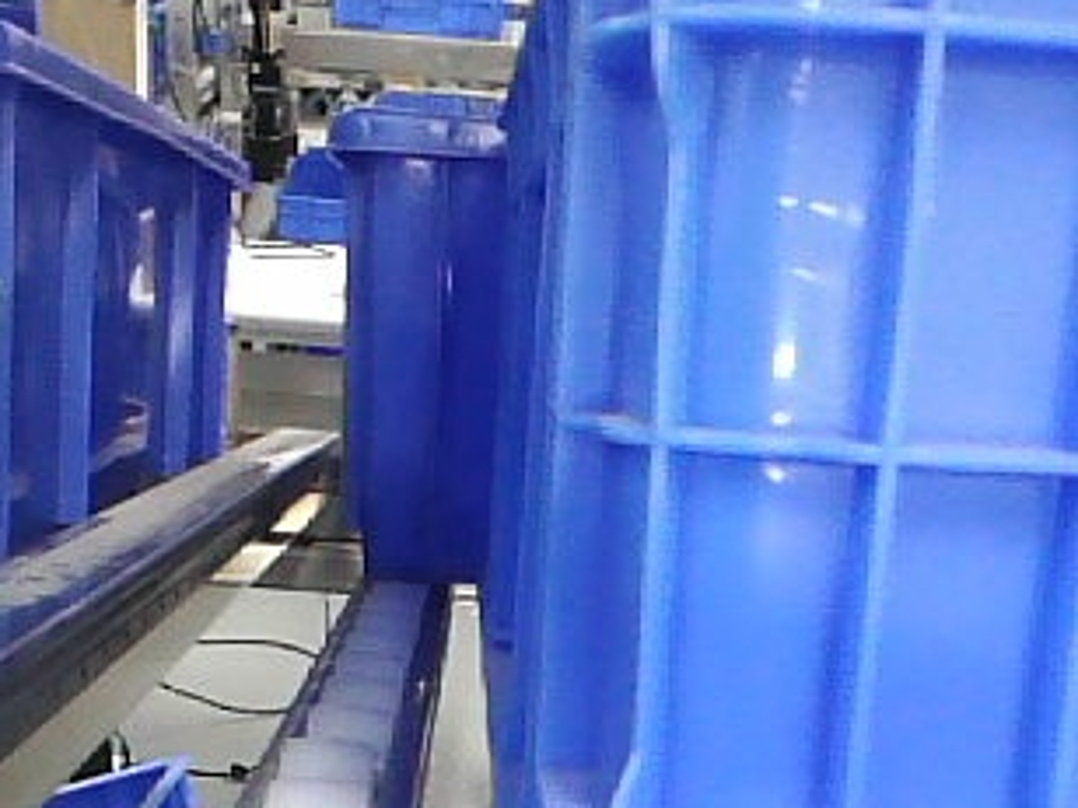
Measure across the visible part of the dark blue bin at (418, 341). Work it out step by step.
Real size: about 16.5 cm
Opposite edges: (418, 117), (418, 578)
Size in pixels = 578 - 117 = 461 px
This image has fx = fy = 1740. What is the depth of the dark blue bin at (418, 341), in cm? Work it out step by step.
Distance = focal length * real size / size in pixels = 1740 * 16.5 / 461 = 62.3 cm
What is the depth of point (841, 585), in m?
0.235
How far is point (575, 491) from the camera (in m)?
0.250
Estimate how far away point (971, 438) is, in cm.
23.0
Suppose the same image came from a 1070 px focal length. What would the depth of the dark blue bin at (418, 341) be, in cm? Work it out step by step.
Distance = focal length * real size / size in pixels = 1070 * 16.5 / 461 = 38.3 cm
